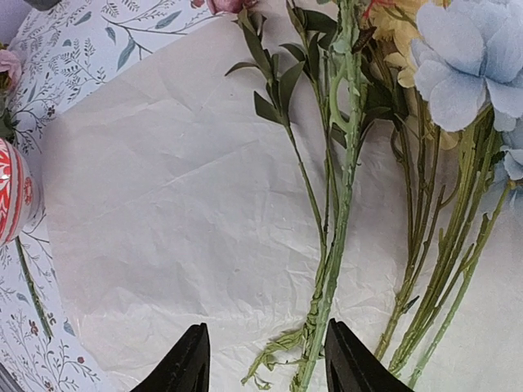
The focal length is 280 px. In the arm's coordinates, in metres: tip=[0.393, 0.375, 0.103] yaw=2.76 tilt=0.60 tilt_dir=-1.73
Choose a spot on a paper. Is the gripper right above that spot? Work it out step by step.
Paper: pixel (182, 224)
Where the gripper would land: (285, 290)
Error right in the picture ≈ -0.074 m
Error up in the picture ≈ 0.047 m
Picture right, in the arm's axes = (cos(yaw), sin(yaw)) = (cos(2.76), sin(2.76)) = (-0.928, 0.372)
Picture up, in the arm's axes = (-sin(yaw), cos(yaw)) = (-0.372, -0.928)
Move = error right · picture right + error up · picture up = -0.074 · (-0.928, 0.372) + 0.047 · (-0.372, -0.928) = (0.051, -0.071) m
Goal = tip + move = (0.393, 0.375) + (0.051, -0.071) = (0.444, 0.304) m
Length of the move = √(0.051² + (-0.071)²) = 0.087 m
Lined up (within 0.02 m)? 0.087 ≥ 0.02, so no
